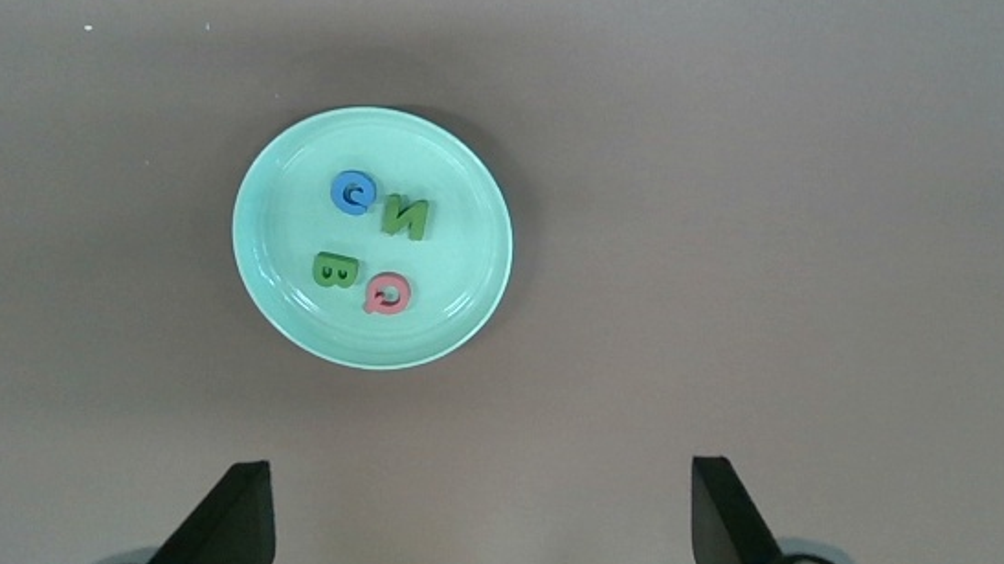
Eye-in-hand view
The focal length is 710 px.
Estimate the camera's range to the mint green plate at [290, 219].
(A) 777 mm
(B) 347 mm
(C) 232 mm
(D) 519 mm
D

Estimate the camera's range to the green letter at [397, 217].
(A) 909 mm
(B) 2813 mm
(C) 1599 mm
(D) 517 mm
D

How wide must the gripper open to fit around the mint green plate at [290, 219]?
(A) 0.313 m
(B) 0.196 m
B

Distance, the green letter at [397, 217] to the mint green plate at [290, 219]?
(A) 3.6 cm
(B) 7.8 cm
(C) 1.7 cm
B

